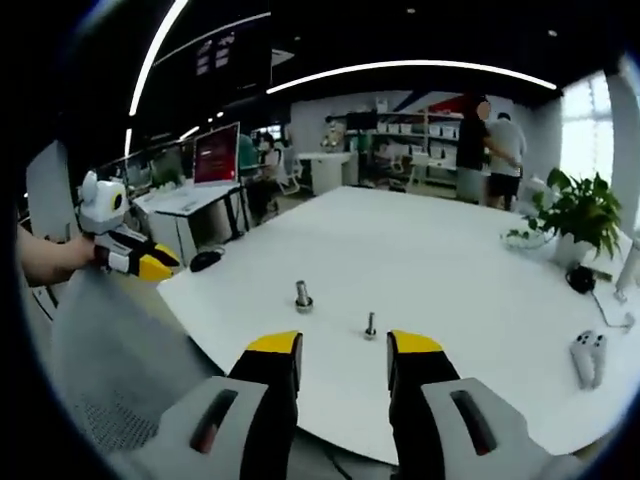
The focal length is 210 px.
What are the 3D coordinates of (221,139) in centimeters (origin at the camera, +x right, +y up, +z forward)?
(-45.7, 40.2, 68.8)

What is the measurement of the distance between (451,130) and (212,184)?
503.8 centimetres

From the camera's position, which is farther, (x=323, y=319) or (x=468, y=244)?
(x=468, y=244)

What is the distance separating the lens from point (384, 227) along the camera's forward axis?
74.4 cm

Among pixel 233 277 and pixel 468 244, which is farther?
pixel 468 244

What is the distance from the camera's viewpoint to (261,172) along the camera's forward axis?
2626 millimetres

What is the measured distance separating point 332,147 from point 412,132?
2008 millimetres

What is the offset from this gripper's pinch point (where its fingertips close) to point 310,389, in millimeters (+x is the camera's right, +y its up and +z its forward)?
(-48, -161, 122)

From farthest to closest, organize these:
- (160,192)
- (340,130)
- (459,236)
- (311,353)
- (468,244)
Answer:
(340,130) > (160,192) > (459,236) > (468,244) > (311,353)

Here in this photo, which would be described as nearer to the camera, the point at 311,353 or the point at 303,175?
the point at 311,353

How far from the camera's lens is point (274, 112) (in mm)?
4719

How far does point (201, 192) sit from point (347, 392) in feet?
2.795

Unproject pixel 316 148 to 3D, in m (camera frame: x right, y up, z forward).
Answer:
(-0.535, 2.529, 5.459)

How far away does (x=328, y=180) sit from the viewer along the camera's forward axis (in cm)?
351.6

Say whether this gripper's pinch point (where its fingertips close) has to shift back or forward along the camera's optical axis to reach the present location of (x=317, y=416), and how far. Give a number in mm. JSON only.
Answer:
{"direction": "forward", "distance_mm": 82}

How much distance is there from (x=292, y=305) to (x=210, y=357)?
20.1 centimetres

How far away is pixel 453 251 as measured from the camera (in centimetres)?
56.7

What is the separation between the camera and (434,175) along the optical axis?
4.437 m

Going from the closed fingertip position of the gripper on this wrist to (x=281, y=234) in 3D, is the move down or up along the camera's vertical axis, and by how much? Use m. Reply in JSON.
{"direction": "up", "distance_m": 0.075}

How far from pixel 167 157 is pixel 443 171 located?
21.430 ft

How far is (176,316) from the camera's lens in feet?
1.196

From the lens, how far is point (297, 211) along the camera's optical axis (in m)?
0.942

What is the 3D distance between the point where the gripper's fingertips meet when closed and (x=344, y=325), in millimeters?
256

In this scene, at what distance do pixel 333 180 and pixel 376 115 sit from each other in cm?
152.5

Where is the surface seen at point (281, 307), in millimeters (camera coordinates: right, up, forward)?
(-111, -138, 410)

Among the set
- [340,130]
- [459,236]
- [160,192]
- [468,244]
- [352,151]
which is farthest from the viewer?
[340,130]

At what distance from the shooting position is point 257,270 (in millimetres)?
534
